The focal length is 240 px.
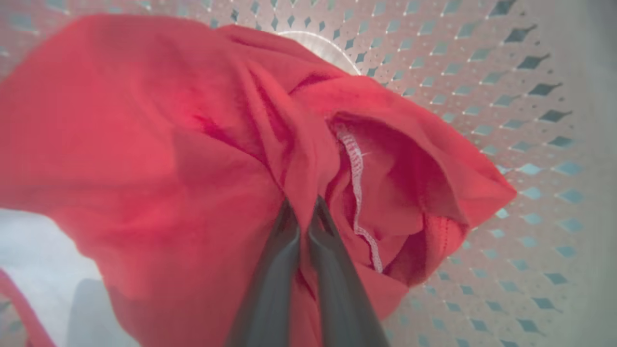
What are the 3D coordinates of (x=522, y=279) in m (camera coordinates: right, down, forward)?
(0.090, 0.041, 0.096)

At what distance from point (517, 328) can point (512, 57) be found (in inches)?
4.20

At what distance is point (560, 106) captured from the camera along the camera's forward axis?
8.3 centimetres

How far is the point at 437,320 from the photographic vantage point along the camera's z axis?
11.0 cm

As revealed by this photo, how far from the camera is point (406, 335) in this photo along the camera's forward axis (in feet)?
0.37

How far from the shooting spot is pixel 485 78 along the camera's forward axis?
10.0 cm

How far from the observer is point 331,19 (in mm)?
135

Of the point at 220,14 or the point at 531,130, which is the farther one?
the point at 220,14

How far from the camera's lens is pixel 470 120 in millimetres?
116

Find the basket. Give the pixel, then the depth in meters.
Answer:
(511, 86), 0.094 meters

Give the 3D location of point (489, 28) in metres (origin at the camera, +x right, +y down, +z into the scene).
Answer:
(0.070, -0.061, 0.087)

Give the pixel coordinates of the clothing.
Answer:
(144, 144)

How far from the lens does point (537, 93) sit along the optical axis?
0.286ft

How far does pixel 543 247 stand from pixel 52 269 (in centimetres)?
26.3

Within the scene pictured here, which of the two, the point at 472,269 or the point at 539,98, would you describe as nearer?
the point at 539,98

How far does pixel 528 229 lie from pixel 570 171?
29 millimetres

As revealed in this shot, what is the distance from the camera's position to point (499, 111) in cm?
10.3

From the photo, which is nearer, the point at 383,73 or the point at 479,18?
the point at 479,18
